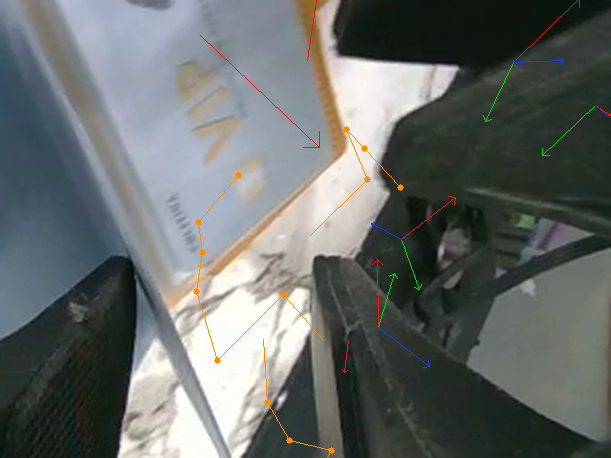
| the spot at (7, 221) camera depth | 16.6 centimetres. |
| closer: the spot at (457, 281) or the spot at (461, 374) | The spot at (461, 374). |
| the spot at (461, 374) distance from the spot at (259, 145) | 13.9 centimetres. |
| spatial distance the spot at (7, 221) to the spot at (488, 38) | 10.1 centimetres. |
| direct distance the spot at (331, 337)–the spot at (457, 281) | 27.3 centimetres. |
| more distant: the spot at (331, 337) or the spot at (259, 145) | The spot at (259, 145). |
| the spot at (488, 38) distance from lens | 18.0 centimetres. |
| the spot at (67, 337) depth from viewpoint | 10.3 centimetres. |
